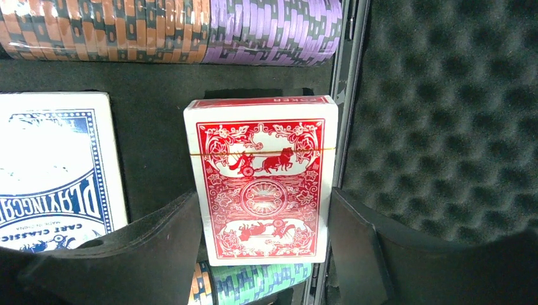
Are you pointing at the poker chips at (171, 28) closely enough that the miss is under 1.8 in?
No
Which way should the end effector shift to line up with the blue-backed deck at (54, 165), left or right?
Left
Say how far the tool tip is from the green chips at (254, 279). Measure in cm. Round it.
6 cm
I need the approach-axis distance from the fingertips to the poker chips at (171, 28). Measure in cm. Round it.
2 cm
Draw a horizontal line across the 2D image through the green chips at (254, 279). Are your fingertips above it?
Yes
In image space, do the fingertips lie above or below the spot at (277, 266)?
Above
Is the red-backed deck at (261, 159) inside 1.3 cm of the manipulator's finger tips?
No
